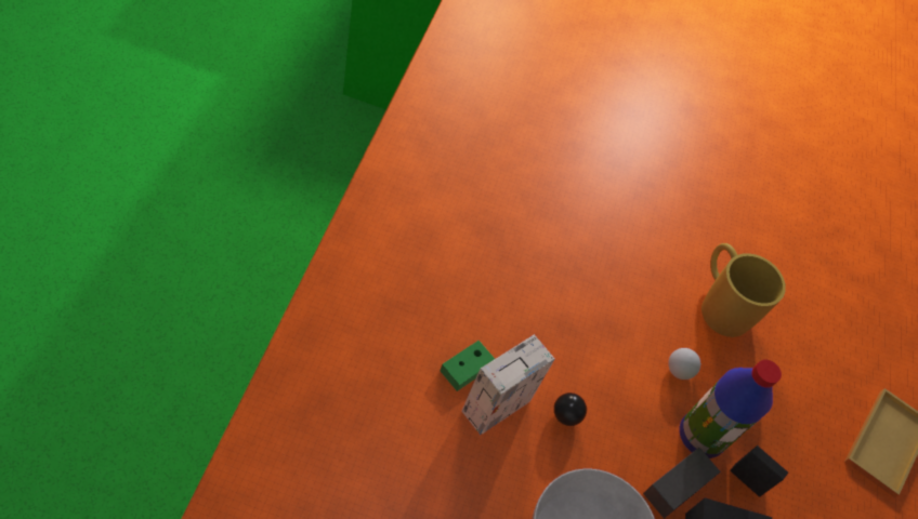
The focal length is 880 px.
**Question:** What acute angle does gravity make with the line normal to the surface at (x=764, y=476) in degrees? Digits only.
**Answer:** 90

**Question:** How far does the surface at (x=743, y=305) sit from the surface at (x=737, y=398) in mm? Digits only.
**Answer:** 192

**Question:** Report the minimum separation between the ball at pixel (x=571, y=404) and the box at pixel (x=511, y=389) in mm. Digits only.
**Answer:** 28

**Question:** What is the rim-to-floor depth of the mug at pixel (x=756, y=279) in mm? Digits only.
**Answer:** 89

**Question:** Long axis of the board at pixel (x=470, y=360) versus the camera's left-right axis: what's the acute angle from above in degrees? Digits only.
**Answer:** 40

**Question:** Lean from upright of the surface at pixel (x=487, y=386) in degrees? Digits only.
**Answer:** 1

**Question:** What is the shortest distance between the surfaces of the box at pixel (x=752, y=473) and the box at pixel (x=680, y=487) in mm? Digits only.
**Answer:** 33

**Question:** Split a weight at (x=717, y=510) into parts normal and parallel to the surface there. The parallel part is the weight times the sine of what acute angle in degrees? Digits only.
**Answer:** 0

